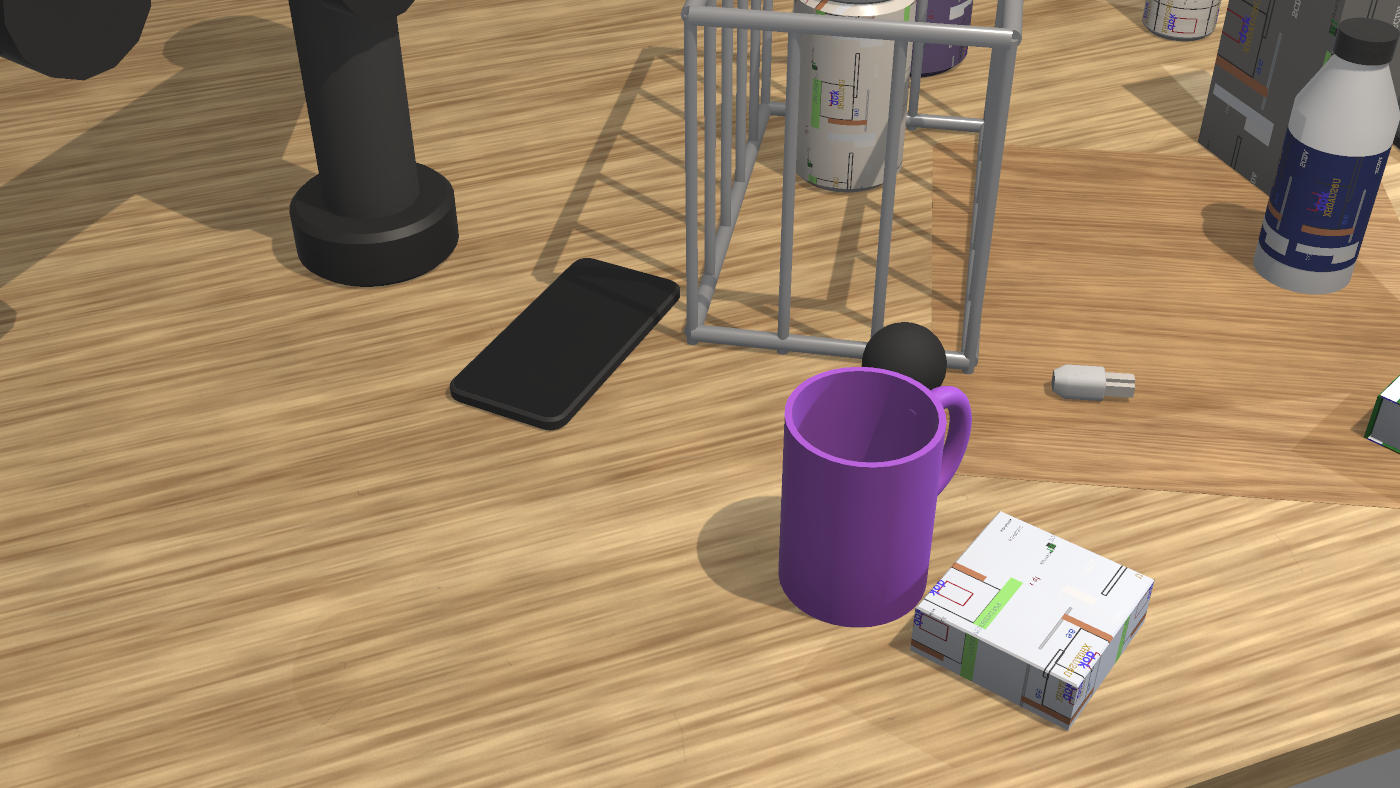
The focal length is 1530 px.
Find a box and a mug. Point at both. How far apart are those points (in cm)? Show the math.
Box: at (1031, 618), depth ≈ 62.7 cm
Mug: at (864, 508), depth ≈ 61.8 cm
Difference in the image plane ≈ 8.3 cm
Depth difference = 62.7 - 61.8 = 0.9 cm
Distance = √(difference in the image plane² + depth difference²) = √(8.3² + 0.9²) = 8.3 cm
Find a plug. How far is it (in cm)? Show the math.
Location: (1091, 383)
Edges: (1052, 380), (1134, 386)
Span in the image = √((1134 - 1052)² + (386 - 380)²) = 82 px
Physical span ≈ 4.2 cm
Distance from the camera = focal length · physical span / span in the image = 1530 · 4.2 / 82 = 78.4 cm
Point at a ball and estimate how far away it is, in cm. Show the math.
Location: (908, 353)
Edges: (871, 338), (946, 364)
Span in the image = √((946 - 871)² + (364 - 338)²) = 79 px
Physical span ≈ 4.0 cm
Distance from the camera = focal length · physical span / span in the image = 1530 · 4.0 / 79 = 77.5 cm
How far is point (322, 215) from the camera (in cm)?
86.5
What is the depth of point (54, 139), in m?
1.010
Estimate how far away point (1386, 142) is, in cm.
80.9
